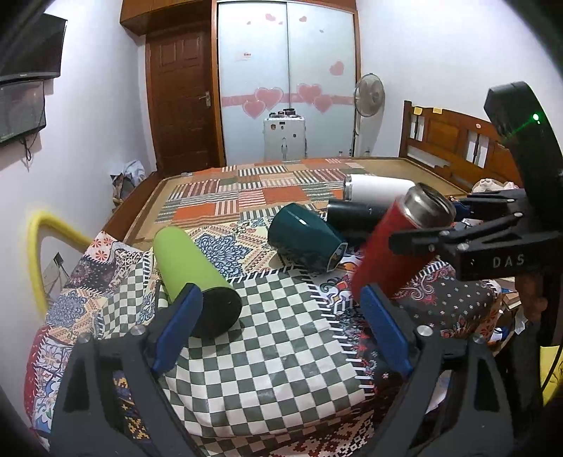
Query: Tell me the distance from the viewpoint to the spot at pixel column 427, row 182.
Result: 1123 mm.
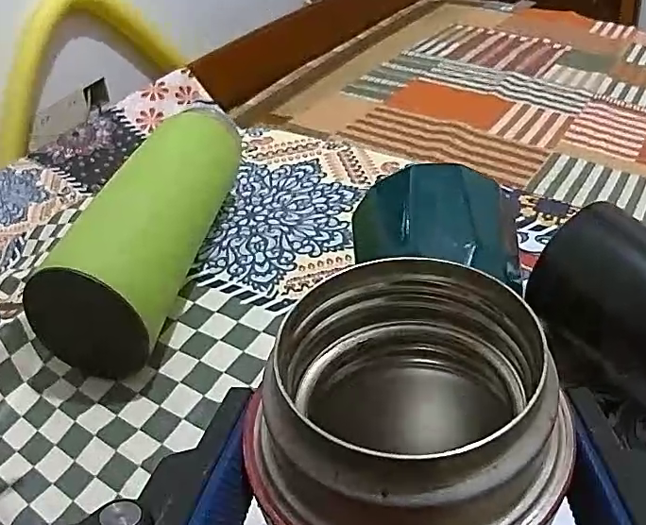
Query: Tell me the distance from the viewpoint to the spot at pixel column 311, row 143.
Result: 429 mm.
